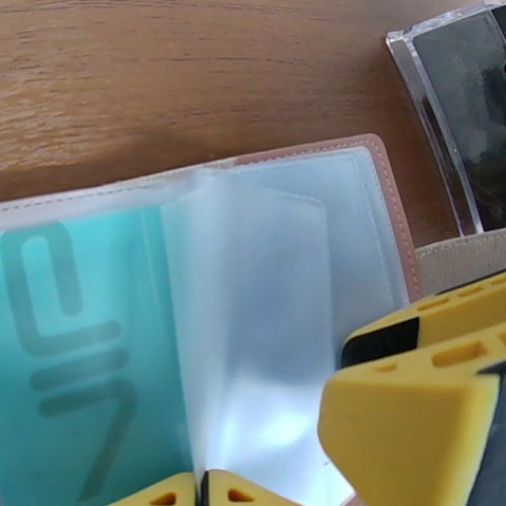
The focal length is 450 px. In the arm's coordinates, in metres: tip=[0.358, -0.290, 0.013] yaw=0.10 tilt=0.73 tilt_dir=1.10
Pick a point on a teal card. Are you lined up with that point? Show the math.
Teal card: at (58, 324)
Going straight down, the gripper lands at: (204, 470)
Gap right in the image ≈ -0.035 m
Gap up in the image ≈ 0.036 m
Image right, in the arm's axes = (cos(yaw), sin(yaw)) = (cos(0.10), sin(0.10)) = (0.995, 0.100)
Image up, in the arm's axes = (-sin(yaw), cos(yaw)) = (-0.100, 0.995)
Move = gap right × image right + gap up × image up = -0.035 × (0.995, 0.100) + 0.036 × (-0.100, 0.995) = (-0.038, 0.032) m
New position = tip + move = (0.358, -0.290) + (-0.038, 0.032) = (0.320, -0.258) m
Distance to move = √((-0.038)² + 0.032²) = 0.050 m
Lined up (within 0.02 m)? 0.050 ≥ 0.02, so no
